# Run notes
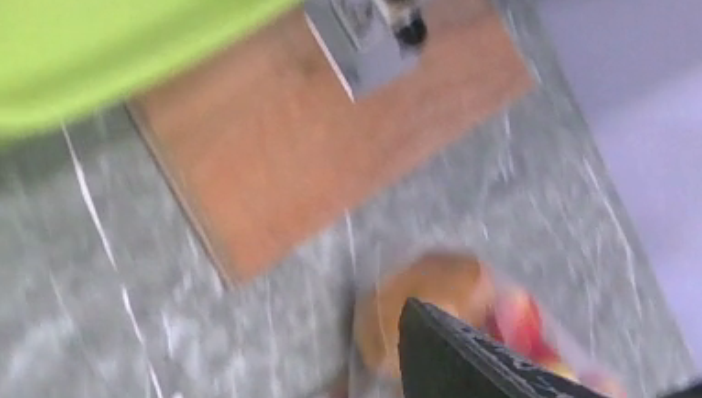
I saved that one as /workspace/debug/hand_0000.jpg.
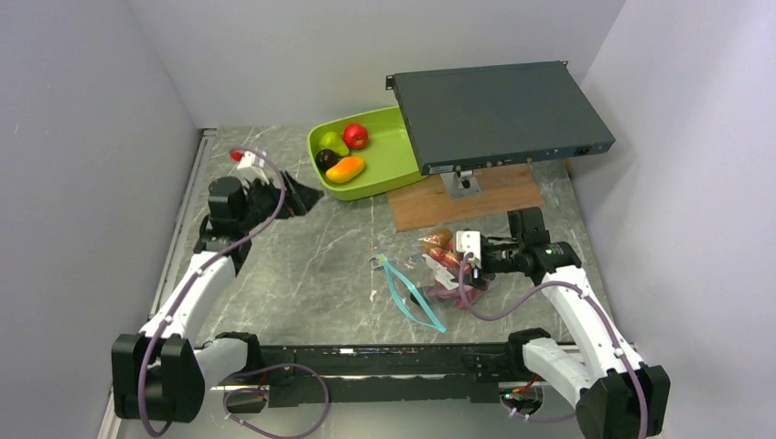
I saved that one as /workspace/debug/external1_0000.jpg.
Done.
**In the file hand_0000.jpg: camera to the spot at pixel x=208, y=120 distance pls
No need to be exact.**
~0.45 m

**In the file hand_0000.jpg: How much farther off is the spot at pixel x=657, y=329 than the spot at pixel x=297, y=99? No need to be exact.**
~0.28 m

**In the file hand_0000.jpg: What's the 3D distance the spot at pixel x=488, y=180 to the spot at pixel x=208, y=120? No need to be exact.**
~0.30 m

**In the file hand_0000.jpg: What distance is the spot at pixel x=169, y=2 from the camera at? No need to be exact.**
~0.46 m

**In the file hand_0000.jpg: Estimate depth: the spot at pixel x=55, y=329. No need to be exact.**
~0.35 m

